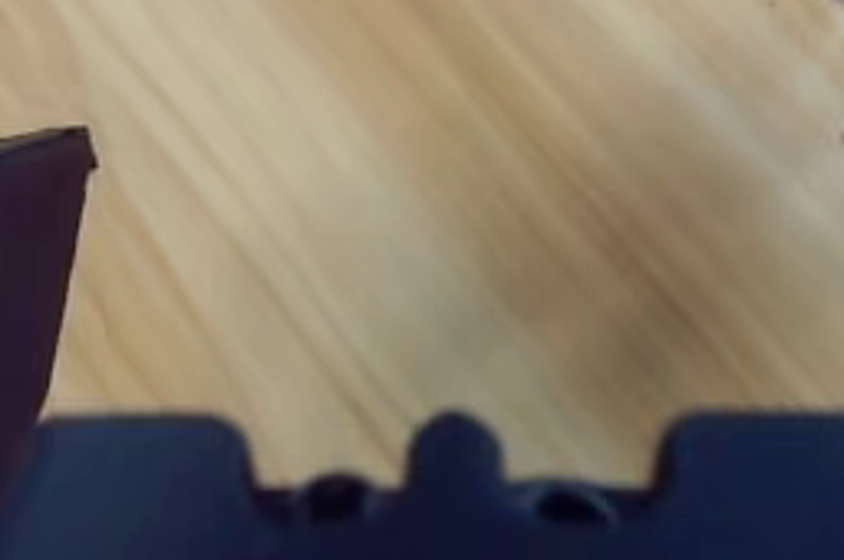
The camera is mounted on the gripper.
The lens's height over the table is 26.4 centimeters.
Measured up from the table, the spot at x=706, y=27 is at 0.0 centimeters.
